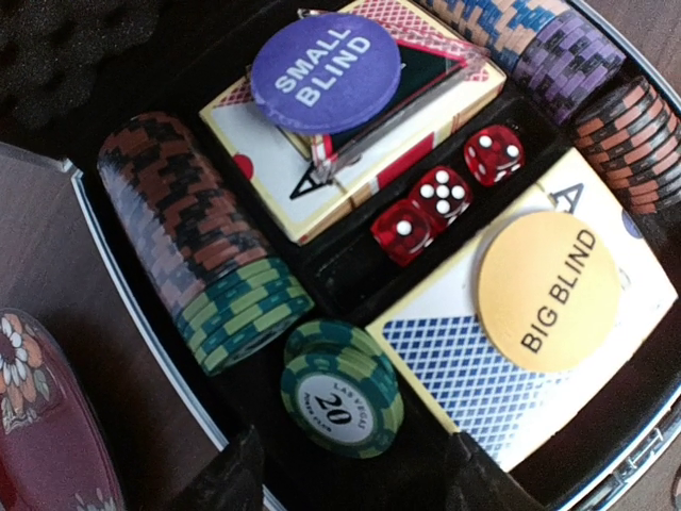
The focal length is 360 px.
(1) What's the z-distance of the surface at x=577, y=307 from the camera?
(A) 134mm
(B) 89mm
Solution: B
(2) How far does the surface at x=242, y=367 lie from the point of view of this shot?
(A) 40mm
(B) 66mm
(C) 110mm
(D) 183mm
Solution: C
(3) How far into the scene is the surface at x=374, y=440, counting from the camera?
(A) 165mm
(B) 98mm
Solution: B
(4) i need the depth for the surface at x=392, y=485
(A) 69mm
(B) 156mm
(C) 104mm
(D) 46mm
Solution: C
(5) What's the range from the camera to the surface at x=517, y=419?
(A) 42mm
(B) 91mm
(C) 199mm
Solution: B
